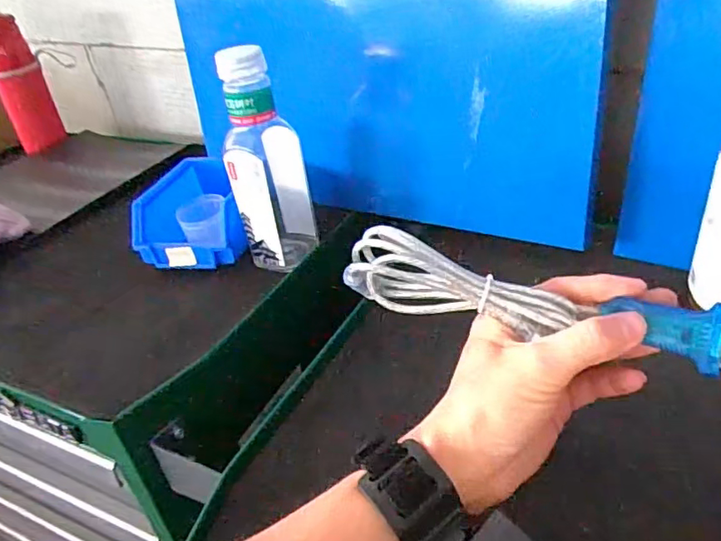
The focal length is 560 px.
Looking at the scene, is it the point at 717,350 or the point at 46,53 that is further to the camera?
the point at 46,53

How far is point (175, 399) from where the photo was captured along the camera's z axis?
16.87 inches

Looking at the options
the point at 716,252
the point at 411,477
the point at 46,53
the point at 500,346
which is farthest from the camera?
the point at 46,53

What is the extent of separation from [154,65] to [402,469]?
87.4 cm

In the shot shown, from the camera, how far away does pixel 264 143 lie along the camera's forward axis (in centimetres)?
54.8

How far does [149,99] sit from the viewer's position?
3.180 ft

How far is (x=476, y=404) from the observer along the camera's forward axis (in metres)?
0.28

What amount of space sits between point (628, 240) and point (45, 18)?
3.489 ft

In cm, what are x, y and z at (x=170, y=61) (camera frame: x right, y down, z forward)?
(-31.4, -34.5, 93.3)

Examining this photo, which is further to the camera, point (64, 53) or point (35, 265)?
point (64, 53)

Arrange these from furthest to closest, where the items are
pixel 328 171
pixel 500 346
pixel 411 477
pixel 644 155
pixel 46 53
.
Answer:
pixel 46 53
pixel 328 171
pixel 644 155
pixel 500 346
pixel 411 477

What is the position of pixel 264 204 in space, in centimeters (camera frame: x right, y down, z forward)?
(-8.7, -6.0, 51.3)

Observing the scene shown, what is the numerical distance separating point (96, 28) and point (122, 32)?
62mm

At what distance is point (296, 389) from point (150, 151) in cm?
65.5

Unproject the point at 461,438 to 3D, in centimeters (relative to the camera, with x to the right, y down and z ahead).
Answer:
(4.9, 8.1, 27.1)

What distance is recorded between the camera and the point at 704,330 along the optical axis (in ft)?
0.89

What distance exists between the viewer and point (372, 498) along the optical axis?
26.3 cm

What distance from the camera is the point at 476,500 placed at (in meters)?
0.27

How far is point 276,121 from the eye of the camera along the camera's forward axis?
527mm

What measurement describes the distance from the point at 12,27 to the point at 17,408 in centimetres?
67.5

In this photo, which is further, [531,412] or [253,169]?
[253,169]

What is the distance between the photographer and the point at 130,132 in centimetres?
105.2

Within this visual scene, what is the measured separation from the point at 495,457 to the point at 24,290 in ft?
1.96
